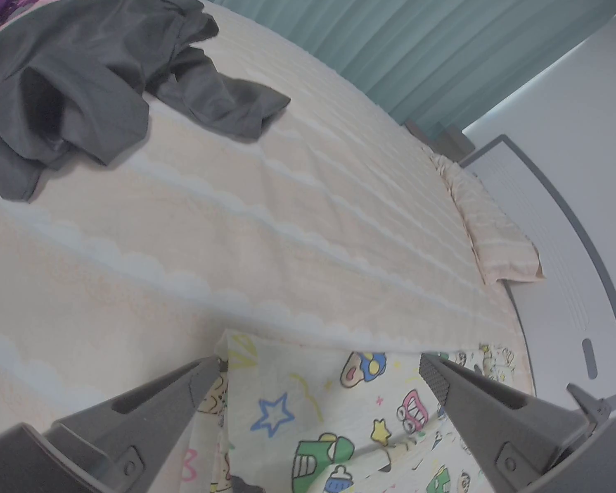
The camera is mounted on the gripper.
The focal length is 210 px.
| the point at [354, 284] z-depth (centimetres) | 20 |
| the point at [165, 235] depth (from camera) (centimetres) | 12 |
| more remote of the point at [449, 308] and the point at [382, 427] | point at [449, 308] |
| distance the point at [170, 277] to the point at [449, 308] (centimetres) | 37 |
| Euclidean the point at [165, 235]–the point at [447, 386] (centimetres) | 17 |
